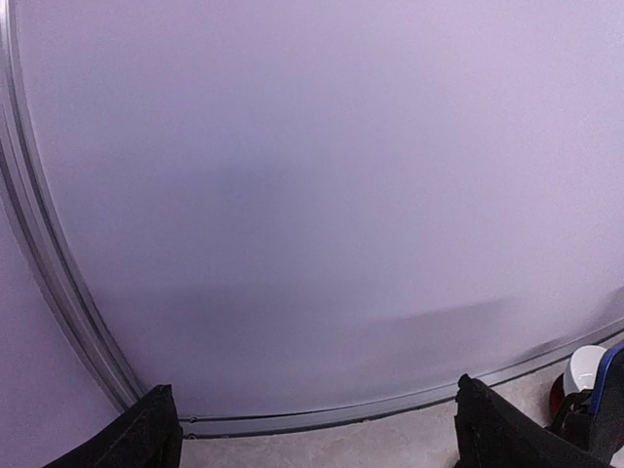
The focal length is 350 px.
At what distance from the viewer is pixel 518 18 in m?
0.202

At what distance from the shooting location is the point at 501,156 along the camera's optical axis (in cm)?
26.4

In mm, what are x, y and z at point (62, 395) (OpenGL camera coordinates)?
(-227, -146, -231)

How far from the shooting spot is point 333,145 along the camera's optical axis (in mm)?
240

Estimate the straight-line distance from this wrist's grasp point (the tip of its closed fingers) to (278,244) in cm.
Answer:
18.8

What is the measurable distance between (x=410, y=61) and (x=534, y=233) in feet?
0.755

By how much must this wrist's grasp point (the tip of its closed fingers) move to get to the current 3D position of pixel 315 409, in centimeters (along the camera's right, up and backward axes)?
(0.2, -18.2, -32.6)

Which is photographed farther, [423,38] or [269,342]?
[269,342]

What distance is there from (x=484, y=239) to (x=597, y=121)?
0.606ft

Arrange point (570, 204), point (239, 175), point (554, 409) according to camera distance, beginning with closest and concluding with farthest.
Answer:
point (239, 175) → point (570, 204) → point (554, 409)

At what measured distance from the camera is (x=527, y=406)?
0.382m

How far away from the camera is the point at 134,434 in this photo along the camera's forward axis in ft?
0.222

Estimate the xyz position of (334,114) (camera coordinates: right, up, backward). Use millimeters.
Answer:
(15, 83, -228)

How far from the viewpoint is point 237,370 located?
35.4 cm

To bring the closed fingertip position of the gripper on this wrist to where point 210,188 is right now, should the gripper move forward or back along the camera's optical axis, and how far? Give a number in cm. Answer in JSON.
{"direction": "forward", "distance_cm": 14.8}

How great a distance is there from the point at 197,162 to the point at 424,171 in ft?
0.566

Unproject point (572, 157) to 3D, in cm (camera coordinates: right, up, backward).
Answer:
(26.5, 7.9, -27.5)

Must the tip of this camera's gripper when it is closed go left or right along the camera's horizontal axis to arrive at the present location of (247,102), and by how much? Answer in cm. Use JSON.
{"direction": "left", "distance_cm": 4.5}

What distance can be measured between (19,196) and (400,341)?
39.3 cm

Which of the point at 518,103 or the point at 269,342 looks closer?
the point at 518,103

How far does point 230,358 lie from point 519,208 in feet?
1.089

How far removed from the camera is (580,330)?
0.455 m

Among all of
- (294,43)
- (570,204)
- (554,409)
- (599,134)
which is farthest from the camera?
(554,409)

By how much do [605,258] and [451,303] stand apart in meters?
0.279

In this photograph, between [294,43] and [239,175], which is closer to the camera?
[294,43]

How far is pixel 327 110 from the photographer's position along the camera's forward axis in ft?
0.741

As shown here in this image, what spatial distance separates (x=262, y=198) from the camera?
253mm
